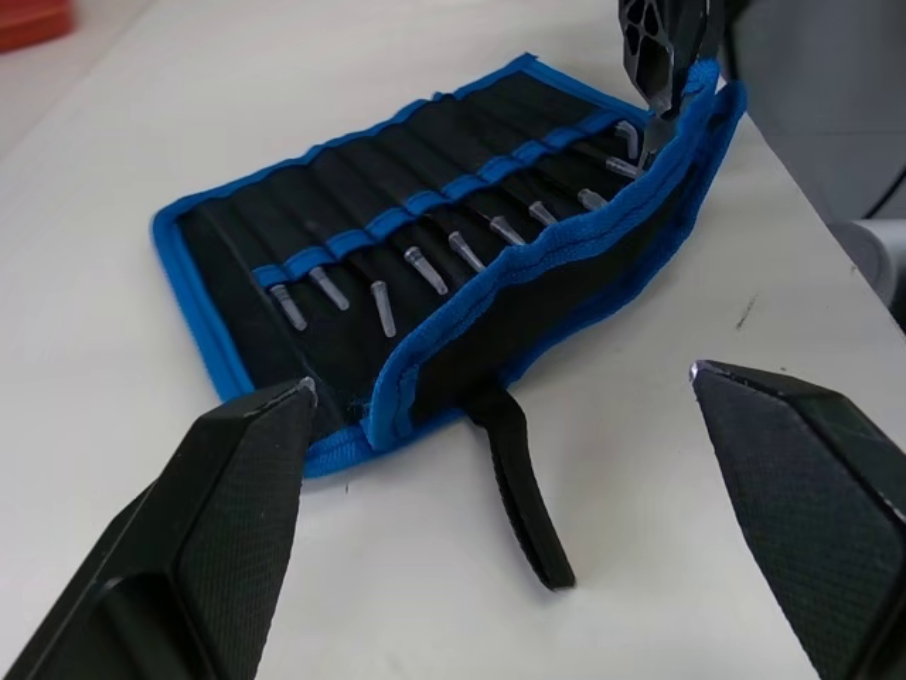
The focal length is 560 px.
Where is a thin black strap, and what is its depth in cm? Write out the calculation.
Location: (489, 404)
Endpoints: (482, 386), (567, 587)
Size in the image = √((567 − 482)² + (587 − 386)²) = 218 px
Physical size ≈ 6.1 cm
Depth = focal length × physical size ÷ size in the image = 560 × 6.1 ÷ 218 = 15.7 cm
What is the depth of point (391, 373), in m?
0.147
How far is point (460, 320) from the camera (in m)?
0.149
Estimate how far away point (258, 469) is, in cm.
7.4
